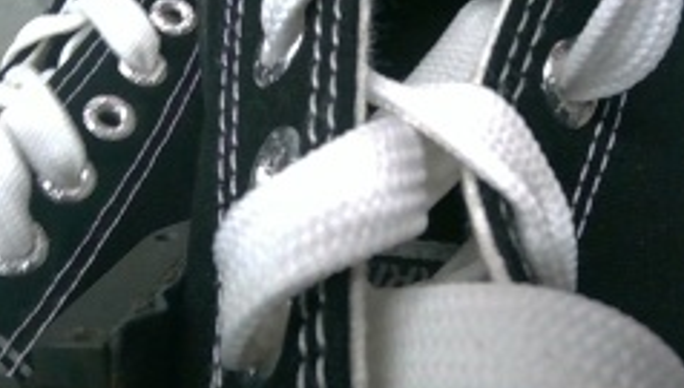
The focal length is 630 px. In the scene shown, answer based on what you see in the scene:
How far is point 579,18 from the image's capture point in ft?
0.20

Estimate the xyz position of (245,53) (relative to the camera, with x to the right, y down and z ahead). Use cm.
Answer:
(-1.0, -1.5, 6.7)

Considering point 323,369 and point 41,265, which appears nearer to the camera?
point 323,369

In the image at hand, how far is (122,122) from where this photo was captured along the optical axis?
13.5cm

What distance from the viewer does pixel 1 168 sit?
0.380 ft

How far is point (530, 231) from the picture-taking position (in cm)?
5.8

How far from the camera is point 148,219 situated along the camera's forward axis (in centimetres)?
13.1

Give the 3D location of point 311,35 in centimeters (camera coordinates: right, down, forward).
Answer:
(-0.3, -1.5, 6.2)

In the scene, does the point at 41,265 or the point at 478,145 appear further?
the point at 41,265

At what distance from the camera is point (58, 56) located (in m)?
0.14

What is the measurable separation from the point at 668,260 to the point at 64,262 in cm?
10.2

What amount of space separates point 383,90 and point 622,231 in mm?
32

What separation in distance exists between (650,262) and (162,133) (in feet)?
0.34

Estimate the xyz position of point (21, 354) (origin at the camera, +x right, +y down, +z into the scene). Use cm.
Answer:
(-4.9, 2.5, 10.1)

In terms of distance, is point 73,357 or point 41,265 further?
point 41,265

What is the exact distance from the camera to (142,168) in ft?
0.44

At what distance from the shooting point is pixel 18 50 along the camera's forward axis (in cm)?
15.2

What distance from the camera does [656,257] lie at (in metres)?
0.07
